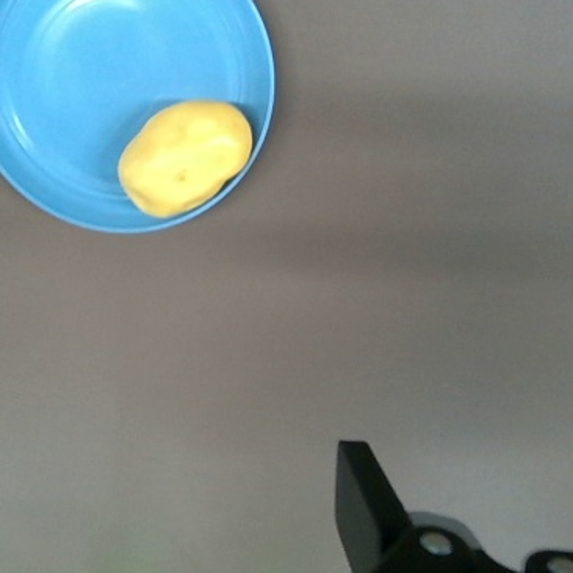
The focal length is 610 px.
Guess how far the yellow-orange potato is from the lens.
~15.0 inches
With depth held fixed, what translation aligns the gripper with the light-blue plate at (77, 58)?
left 2.8 inches and up 5.8 inches
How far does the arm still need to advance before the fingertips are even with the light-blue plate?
~10.1 inches
